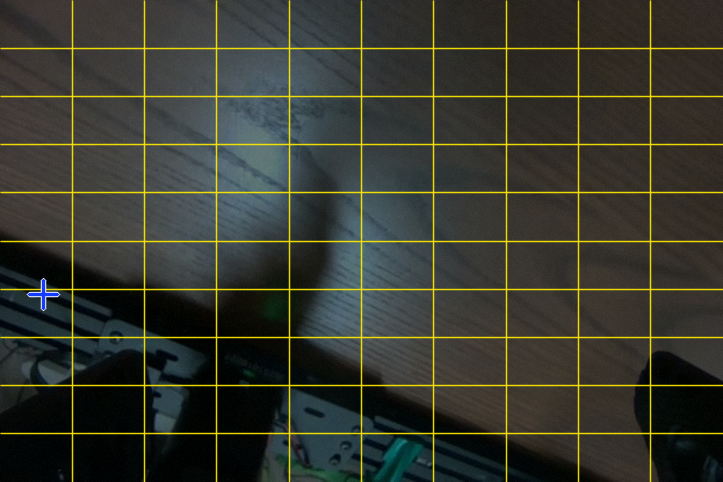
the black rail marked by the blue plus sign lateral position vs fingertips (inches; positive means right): -9.1
